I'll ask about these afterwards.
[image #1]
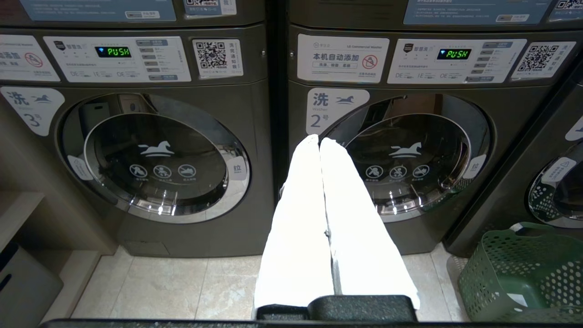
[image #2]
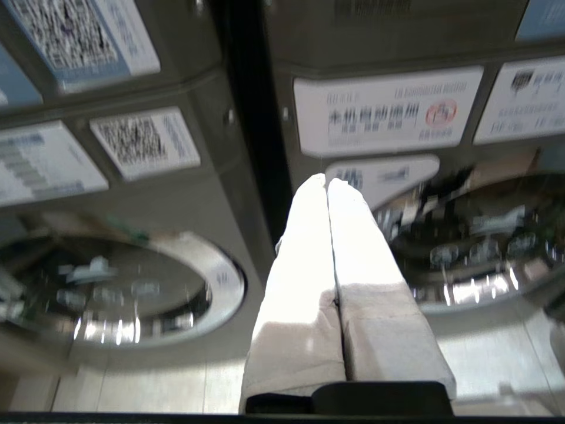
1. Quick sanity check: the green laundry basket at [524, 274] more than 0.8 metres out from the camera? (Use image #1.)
Yes.
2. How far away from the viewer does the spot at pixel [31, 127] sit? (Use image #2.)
0.407 metres.
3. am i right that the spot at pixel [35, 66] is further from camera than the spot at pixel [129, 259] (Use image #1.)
No.
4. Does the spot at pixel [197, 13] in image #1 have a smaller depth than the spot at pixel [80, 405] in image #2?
Yes.
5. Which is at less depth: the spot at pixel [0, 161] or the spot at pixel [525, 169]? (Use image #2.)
The spot at pixel [0, 161].
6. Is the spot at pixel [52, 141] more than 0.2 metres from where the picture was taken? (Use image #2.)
Yes.
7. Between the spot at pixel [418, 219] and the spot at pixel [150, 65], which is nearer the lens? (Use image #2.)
The spot at pixel [150, 65].
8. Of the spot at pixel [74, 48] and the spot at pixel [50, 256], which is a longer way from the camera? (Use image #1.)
The spot at pixel [50, 256].
